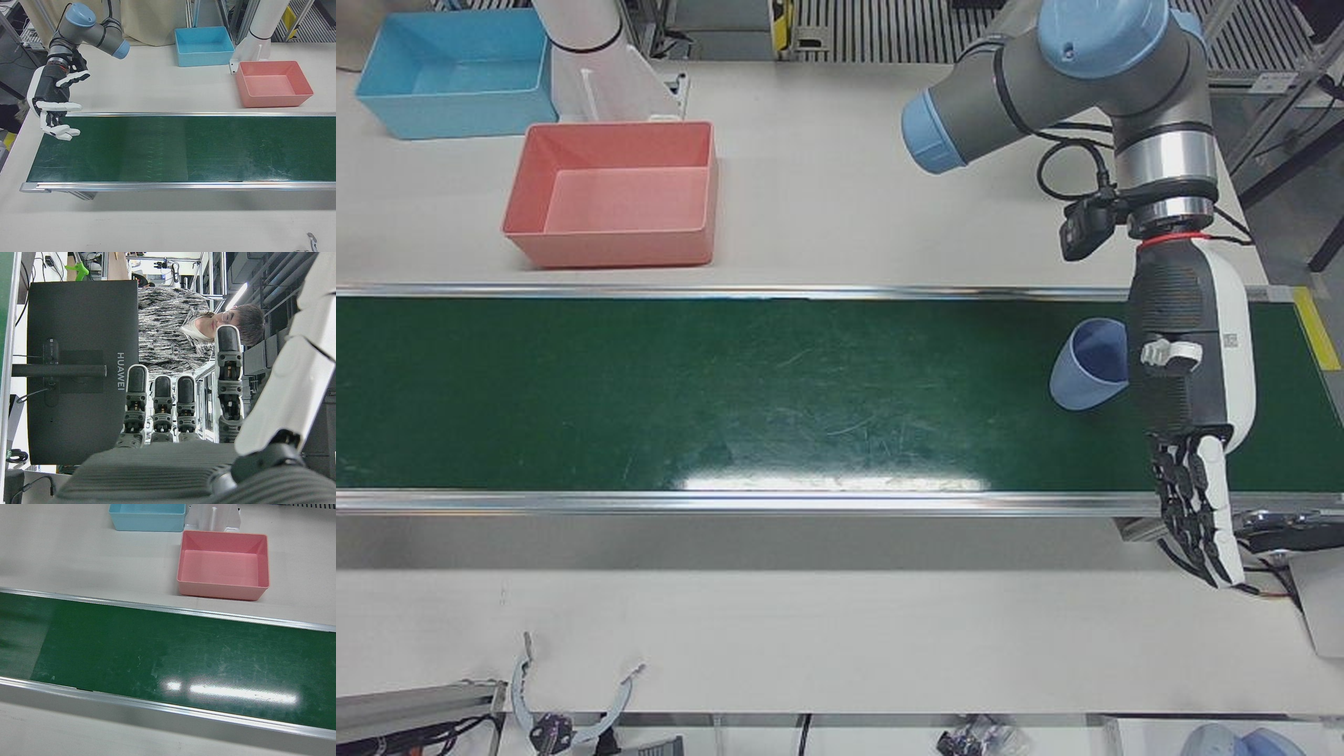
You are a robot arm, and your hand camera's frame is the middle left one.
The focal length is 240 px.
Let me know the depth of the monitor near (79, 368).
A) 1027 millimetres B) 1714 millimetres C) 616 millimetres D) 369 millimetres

C

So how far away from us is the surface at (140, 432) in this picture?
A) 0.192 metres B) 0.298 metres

A

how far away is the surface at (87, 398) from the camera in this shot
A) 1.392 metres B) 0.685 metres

B

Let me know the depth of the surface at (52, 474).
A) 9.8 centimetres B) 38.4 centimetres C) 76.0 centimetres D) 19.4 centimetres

C

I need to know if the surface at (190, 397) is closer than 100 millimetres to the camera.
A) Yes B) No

B

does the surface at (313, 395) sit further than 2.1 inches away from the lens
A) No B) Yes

B

